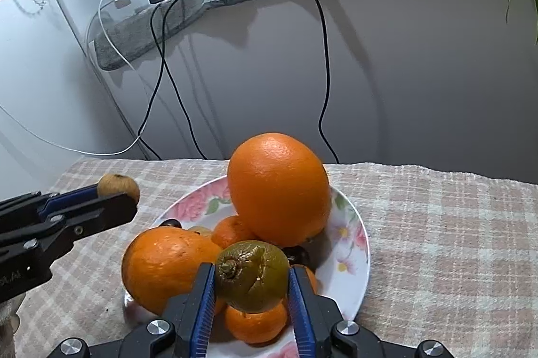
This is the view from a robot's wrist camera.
Operator: What gripper opening do I need for the big orange (cm)?
Robot: around 6.3 cm
Operator: Straight-line distance, the checked cloth at [482, 260] to the big orange at [278, 190] (cm)?
Robot: around 15.9 cm
Operator: How much distance separates the camera from the floral plate (cm)?
Robot: around 16.9 cm
Operator: how far between the floral plate at [355, 251] and the greenish-brown fruit at [252, 275]
Report lengths in cm.
Robot: around 8.7 cm
